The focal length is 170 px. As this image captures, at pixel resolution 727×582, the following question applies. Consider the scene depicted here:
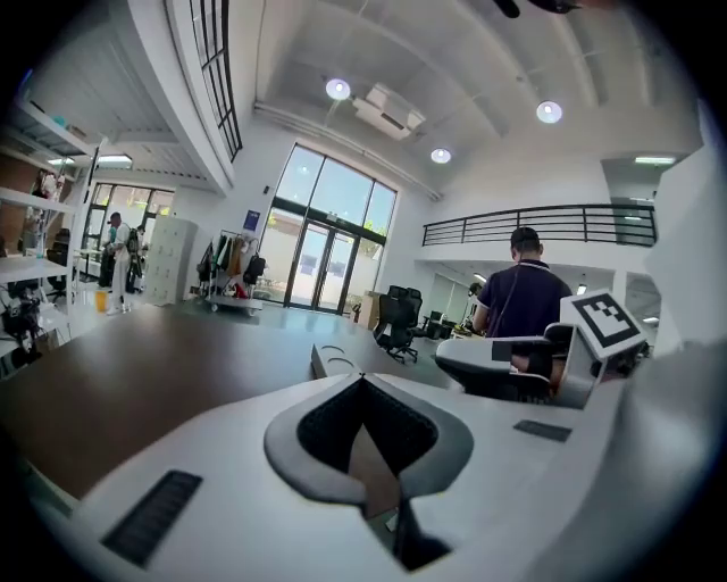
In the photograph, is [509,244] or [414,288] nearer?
[509,244]

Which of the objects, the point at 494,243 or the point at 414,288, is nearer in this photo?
the point at 494,243

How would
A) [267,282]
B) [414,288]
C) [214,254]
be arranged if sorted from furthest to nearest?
[414,288], [267,282], [214,254]

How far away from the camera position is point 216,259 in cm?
287.7

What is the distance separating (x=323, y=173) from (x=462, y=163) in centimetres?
463.9

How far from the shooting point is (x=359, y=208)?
16.455 ft

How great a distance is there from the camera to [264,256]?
13.103 feet

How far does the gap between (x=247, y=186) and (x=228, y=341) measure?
14.362 feet

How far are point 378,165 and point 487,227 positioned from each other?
3.768 meters

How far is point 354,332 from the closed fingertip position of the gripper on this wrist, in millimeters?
3876

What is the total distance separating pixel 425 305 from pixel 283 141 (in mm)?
7066

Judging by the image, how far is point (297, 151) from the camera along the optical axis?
383.0 centimetres

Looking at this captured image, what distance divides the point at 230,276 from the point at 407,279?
5.201 m

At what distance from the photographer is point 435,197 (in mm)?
5521

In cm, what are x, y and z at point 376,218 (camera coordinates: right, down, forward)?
(47.1, -232.8, 532.8)

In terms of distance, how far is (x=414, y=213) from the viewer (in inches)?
222.66

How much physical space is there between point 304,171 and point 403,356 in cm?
517.4

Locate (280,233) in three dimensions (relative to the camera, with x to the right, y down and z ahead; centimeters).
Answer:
(-212.1, -147.0, 408.2)

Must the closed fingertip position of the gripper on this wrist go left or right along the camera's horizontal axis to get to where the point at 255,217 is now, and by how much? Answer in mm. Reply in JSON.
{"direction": "left", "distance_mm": 2517}

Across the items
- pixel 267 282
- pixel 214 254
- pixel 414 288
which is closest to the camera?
pixel 214 254

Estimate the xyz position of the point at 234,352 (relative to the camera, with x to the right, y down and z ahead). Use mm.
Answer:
(-431, 213, 485)

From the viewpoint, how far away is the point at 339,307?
5178 mm

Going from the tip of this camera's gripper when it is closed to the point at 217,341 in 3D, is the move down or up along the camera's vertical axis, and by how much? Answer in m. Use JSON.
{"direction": "down", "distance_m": 0.133}

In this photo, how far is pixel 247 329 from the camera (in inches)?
27.11

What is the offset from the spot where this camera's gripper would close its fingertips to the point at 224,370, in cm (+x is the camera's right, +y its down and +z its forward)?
(-39.7, 17.3, 27.4)

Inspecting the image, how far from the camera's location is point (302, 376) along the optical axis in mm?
490

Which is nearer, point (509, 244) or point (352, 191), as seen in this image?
point (509, 244)
